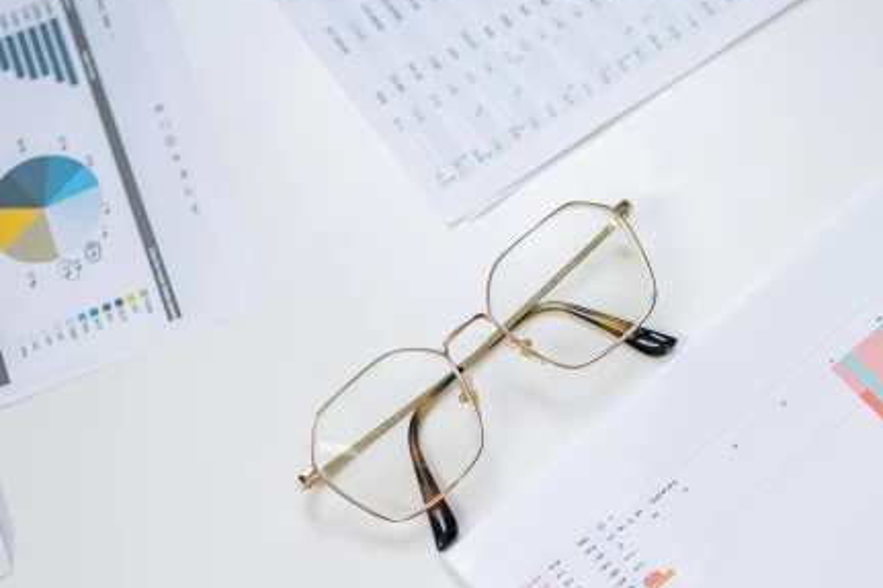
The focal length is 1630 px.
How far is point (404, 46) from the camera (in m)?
0.59
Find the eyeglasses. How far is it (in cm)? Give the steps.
Position in the image: (435, 390)
Edge pixels: (304, 488), (636, 234)
Span in pixels = √((636 − 304)² + (488 − 234)²) = 418 px
Real span ≈ 14.3 cm
Distance = focal length × real span ÷ span in pixels = 1630 × 14.3 ÷ 418 = 55.8 cm
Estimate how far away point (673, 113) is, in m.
0.58
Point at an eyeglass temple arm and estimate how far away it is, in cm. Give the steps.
Position in the image: (427, 396)
Edge pixels: (300, 478), (668, 334)
Span in pixels = √((668 − 300)² + (478 − 334)²) = 395 px
Real span ≈ 13.4 cm
Distance = focal length × real span ÷ span in pixels = 1630 × 13.4 ÷ 395 = 55.3 cm
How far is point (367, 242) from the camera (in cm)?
57.1
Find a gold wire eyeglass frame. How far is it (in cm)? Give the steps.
Position in the image: (484, 349)
Edge pixels: (341, 496), (640, 242)
Span in pixels = √((640 − 341)² + (496 − 242)²) = 392 px
Real span ≈ 13.3 cm
Distance = focal length × real span ÷ span in pixels = 1630 × 13.3 ÷ 392 = 55.3 cm
